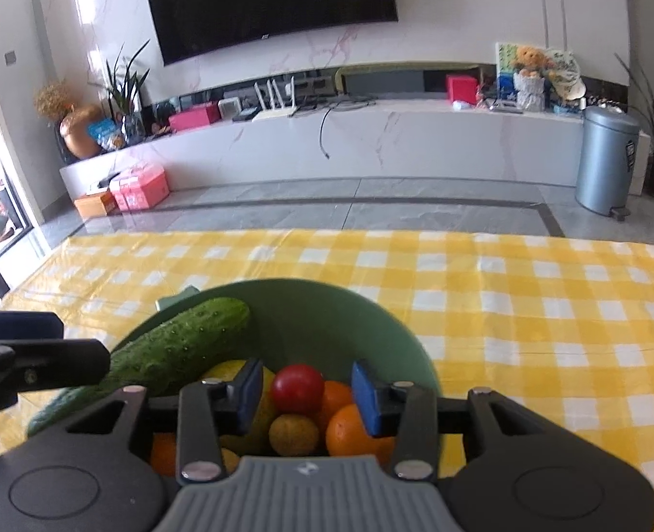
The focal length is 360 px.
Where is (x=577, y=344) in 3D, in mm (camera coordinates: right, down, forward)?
(209, 62, 243)

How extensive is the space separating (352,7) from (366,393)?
65.18 inches

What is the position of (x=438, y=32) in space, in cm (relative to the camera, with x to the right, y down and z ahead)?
(51.5, -105.5, 133.4)

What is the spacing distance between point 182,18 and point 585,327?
78.30 inches

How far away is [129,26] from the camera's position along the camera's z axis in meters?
1.53

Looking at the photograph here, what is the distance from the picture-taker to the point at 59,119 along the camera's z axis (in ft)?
5.85

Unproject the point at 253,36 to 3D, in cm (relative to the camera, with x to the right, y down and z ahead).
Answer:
(-32.9, -108.9, 144.3)

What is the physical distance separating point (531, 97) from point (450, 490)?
5.615ft

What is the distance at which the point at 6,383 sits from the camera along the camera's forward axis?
0.234 feet

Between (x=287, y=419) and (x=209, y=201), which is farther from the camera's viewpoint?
(x=209, y=201)

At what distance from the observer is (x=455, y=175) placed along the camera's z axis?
4.847 feet

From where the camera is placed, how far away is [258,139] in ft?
5.22

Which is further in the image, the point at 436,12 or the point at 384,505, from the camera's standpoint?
the point at 436,12

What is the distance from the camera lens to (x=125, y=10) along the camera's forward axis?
1471mm

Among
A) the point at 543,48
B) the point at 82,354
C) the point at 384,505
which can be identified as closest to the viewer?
the point at 384,505

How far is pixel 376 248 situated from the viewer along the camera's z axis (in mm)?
392

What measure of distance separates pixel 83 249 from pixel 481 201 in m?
1.30

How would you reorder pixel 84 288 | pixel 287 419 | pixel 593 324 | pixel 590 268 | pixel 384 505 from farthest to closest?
pixel 84 288
pixel 590 268
pixel 593 324
pixel 287 419
pixel 384 505

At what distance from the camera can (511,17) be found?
46.80 inches

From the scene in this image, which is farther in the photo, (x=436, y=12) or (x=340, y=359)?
(x=436, y=12)

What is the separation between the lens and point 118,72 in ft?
5.54

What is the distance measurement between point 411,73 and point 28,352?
1.81 m

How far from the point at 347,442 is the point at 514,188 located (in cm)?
150.8
